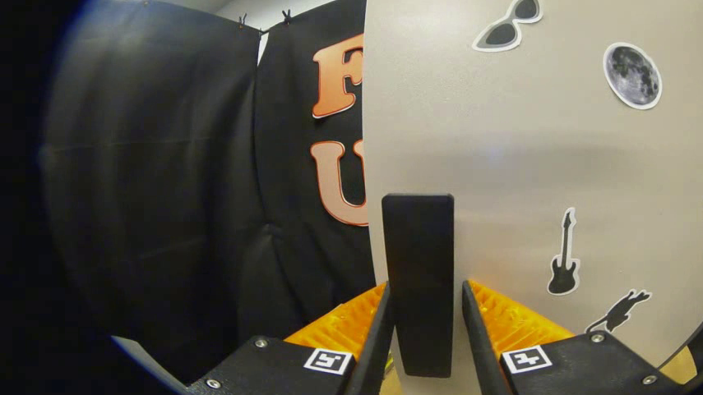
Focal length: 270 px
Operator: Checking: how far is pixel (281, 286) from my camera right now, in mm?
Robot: It's roughly 1145 mm from the lens.
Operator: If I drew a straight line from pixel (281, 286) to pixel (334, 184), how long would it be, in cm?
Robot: Looks like 58.2 cm.
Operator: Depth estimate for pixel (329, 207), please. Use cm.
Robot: Looks like 113.1 cm.
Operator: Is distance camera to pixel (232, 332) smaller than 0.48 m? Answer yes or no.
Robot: no
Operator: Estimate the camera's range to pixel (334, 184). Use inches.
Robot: 44.0 in or so.
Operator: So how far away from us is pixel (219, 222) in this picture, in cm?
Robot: I'd estimate 108.3 cm.
